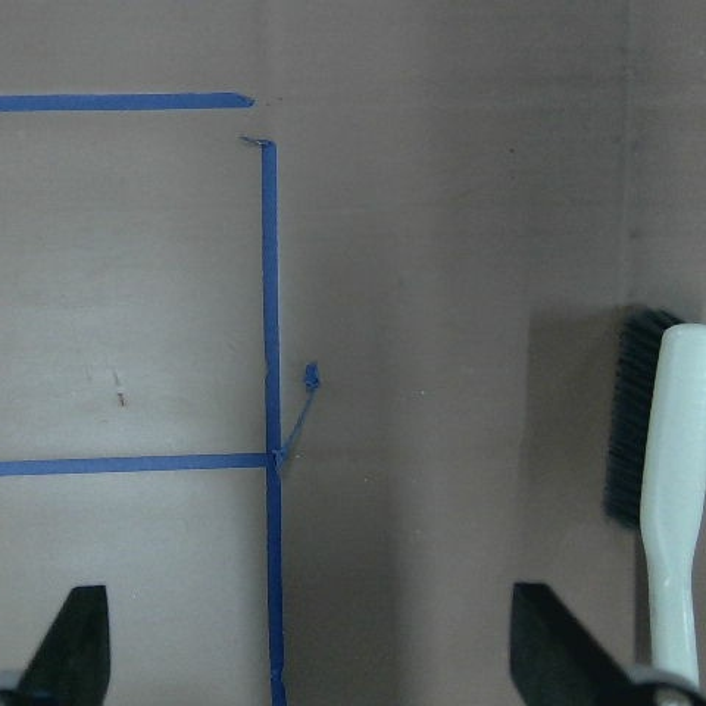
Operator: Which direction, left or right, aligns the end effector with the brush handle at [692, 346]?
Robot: right
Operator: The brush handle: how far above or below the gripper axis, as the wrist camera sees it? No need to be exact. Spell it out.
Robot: up by three centimetres
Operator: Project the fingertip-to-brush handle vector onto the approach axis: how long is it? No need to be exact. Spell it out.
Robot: twenty-six centimetres
